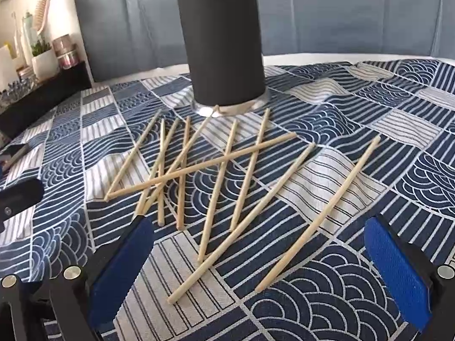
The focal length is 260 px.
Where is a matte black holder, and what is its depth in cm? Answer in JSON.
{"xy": [219, 20], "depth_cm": 28.3}
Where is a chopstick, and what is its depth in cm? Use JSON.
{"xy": [295, 165], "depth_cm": 23.1}
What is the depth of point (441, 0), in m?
0.429
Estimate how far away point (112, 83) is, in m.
0.625
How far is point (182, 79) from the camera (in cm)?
50.6
